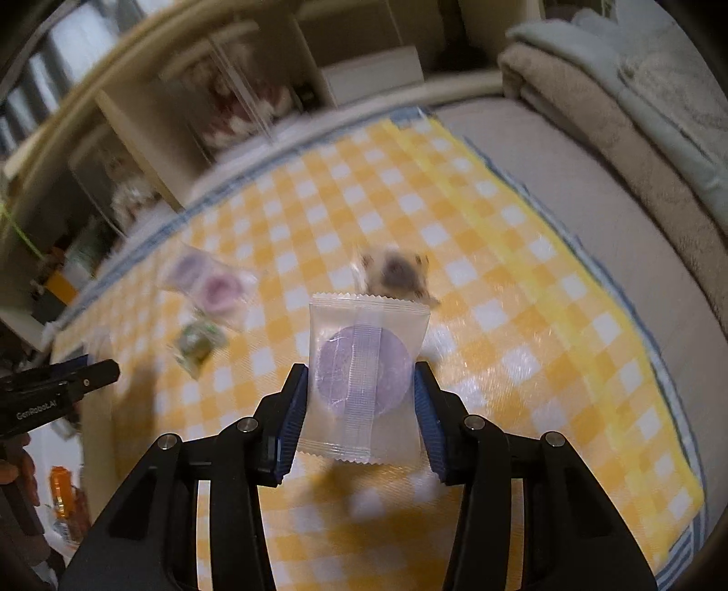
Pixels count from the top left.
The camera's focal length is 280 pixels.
1. distance point (226, 217) and point (155, 275)
In centimeters, please. Reply in plain English.
The Euclidean distance from point (226, 217) to point (155, 275) measures 11.8 cm.
2. distance the purple round snack at (364, 374) and the dark snack packet at (393, 272)
In centimeters, please. Reply in plain English.
The Euclidean distance from the purple round snack at (364, 374) to the dark snack packet at (393, 272) measures 8.7 cm.
3. distance point (163, 182) and point (272, 372)
In centimeters, please. Reply in plain English.
The Euclidean distance from point (163, 182) to point (272, 372) measures 32.0 cm.
4. distance point (237, 250) and point (467, 346)
In centimeters, please. Reply in plain English.
The Euclidean distance from point (237, 250) to point (467, 346) measures 22.0 cm.
5. Check: the purple round snack at (364, 374) nearer than 5 cm to camera?
No
6. Is the dark snack packet at (393, 272) less than 10 cm away from where the picture was taken?
No
